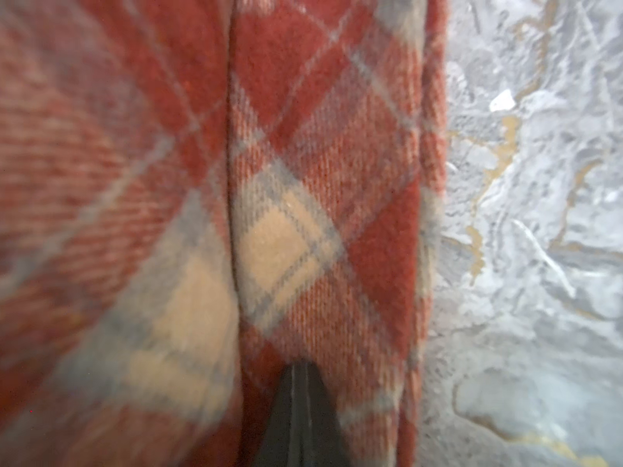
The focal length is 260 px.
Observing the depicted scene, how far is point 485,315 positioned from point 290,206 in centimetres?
6.8

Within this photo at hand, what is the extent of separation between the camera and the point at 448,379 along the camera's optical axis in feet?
0.28

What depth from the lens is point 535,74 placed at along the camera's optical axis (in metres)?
0.08

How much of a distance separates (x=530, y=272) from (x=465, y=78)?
6.0 centimetres

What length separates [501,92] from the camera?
82 millimetres

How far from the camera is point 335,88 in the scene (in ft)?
0.28

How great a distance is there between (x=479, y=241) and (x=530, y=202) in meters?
0.02

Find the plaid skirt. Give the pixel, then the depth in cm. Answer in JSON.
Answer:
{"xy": [307, 202], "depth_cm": 8.6}

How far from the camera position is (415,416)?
3.38 inches

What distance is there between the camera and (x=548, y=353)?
0.246 ft

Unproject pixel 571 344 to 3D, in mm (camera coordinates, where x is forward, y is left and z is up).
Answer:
(73, -70, -28)

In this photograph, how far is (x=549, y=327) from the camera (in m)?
0.07

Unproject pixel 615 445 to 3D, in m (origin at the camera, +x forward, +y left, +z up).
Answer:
(0.069, -0.077, -0.050)

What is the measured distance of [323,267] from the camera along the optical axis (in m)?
0.09

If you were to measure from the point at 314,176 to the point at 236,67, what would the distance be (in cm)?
4.5
